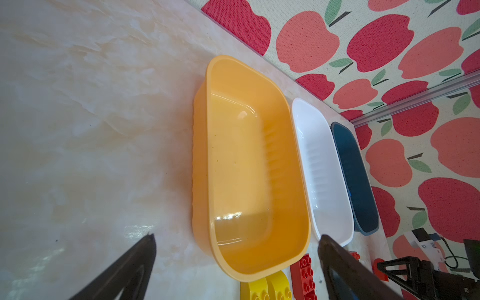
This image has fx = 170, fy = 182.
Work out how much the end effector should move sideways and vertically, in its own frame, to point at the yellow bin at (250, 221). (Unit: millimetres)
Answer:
23 mm right / 116 mm down
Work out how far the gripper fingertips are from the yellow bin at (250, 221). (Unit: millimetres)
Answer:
165 mm
